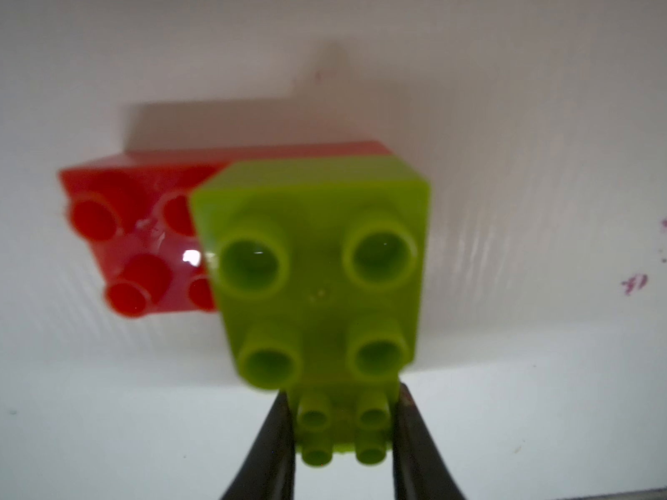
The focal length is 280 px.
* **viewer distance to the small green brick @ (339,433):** 8 centimetres
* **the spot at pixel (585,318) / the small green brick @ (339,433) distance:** 10 centimetres
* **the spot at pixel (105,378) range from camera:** 10 centimetres
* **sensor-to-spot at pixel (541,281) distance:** 9 centimetres
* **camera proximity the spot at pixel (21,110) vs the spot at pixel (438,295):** the spot at pixel (21,110)
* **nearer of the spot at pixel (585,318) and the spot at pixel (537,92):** the spot at pixel (537,92)
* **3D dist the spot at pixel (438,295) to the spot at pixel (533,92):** 6 centimetres
